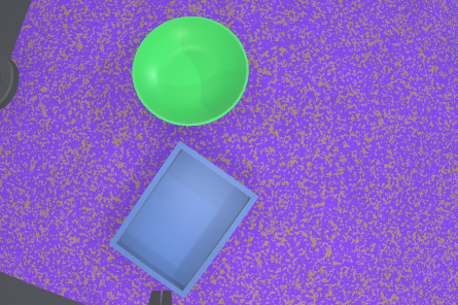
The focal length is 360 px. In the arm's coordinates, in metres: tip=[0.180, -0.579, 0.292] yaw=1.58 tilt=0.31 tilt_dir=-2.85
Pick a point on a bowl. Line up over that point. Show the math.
Bowl: pixel (190, 71)
Spot straight below the gripper: (197, 221)
Gap right in the picture ≈ -0.010 m
Gap up in the picture ≈ 0.200 m
Picture right, in the arm's axes = (cos(yaw), sin(yaw)) = (cos(1.58), sin(1.58)) = (-0.009, 1.000)
Picture up, in the arm's axes = (-sin(yaw), cos(yaw)) = (-1.000, -0.009)
Move = gap right · picture right + gap up · picture up = -0.010 · (-0.009, 1.000) + 0.200 · (-1.000, -0.009) = (-0.200, -0.012) m
New position = tip + move = (0.180, -0.579) + (-0.200, -0.012) = (-0.020, -0.591) m
Distance to move = √((-0.200)² + (-0.012)²) = 0.200 m
Lined up already (within 0.02 m)? 0.200 ≥ 0.02, so no
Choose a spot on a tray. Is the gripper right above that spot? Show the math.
Tray: pixel (182, 219)
Spot straight below the gripper: (197, 221)
Gap right in the picture ≈ -0.020 m
Gap up in the picture ≈ 0.002 m
Picture right, in the arm's axes = (cos(yaw), sin(yaw)) = (cos(1.58), sin(1.58)) = (-0.009, 1.000)
Picture up, in the arm's axes = (-sin(yaw), cos(yaw)) = (-1.000, -0.009)
Move = gap right · picture right + gap up · picture up = -0.020 · (-0.009, 1.000) + 0.002 · (-1.000, -0.009) = (-0.002, -0.020) m
New position = tip + move = (0.180, -0.579) + (-0.002, -0.020) = (0.178, -0.599) m
Distance to move = √((-0.002)² + (-0.020)²) = 0.02010 m
Lined up (within 0.02 m)? 0.02010 ≥ 0.02, so no
